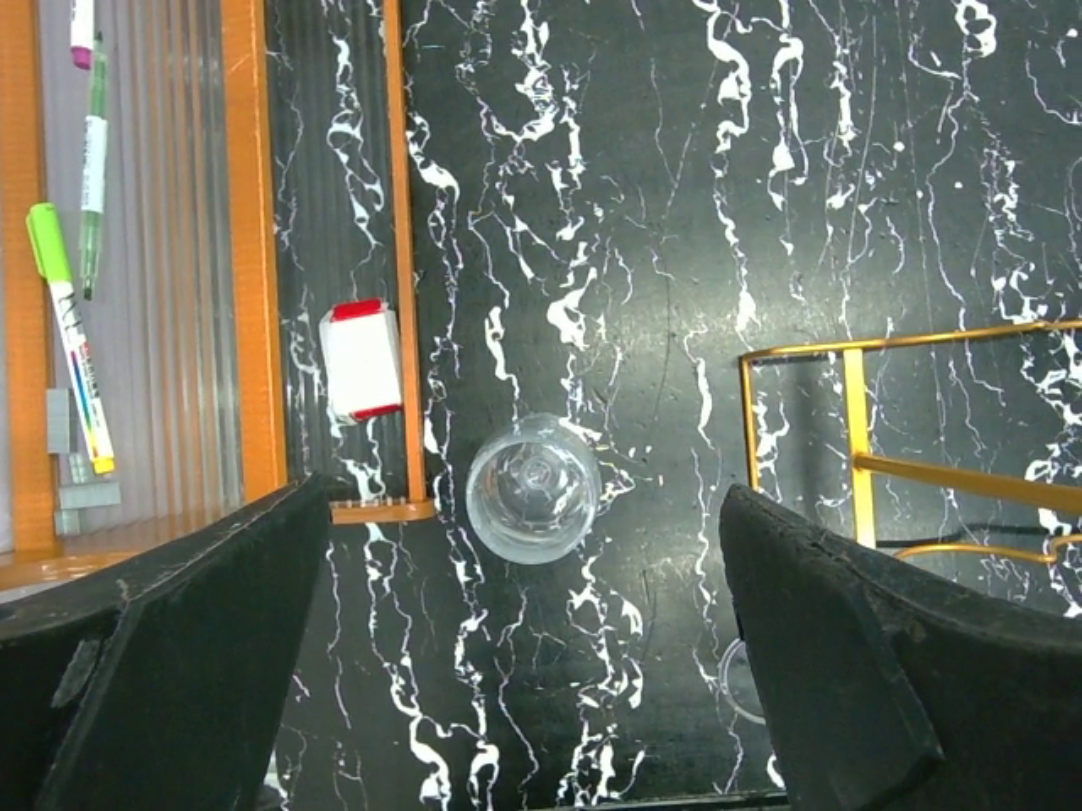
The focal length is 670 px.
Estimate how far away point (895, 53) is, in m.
0.455
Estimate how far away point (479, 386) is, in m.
0.478
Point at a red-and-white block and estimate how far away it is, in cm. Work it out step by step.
Position in the image: (359, 330)
Edge pixels: (354, 301), (371, 416)
Span in pixels = sqrt((371 - 354)**2 + (416 - 301)**2) = 116 px
True span ~ 8.2 cm
Distance from the camera = focal length * true span / span in pixels = 670 * 8.2 / 116 = 47.4 cm
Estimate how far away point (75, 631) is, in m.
0.068
